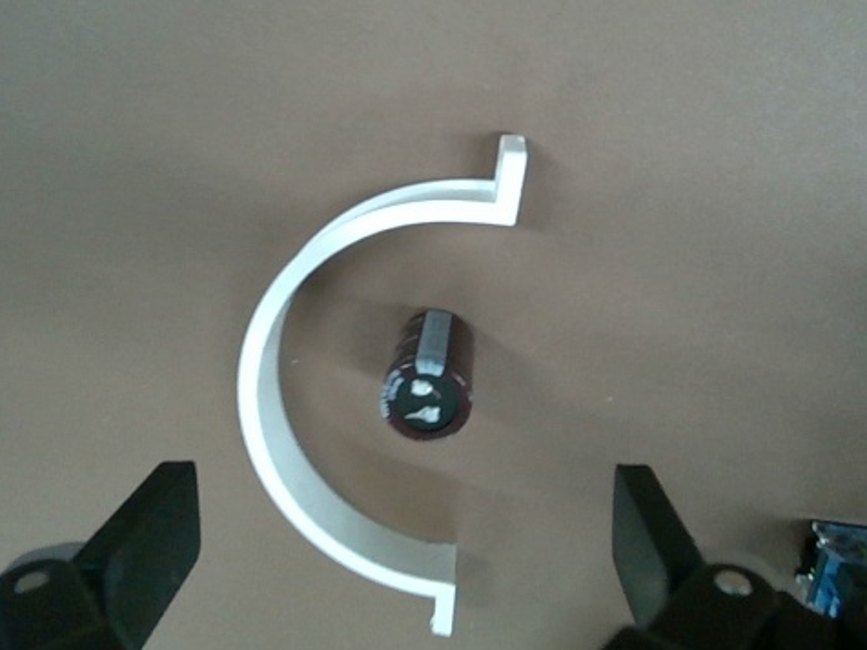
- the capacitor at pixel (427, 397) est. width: 2.7 cm.
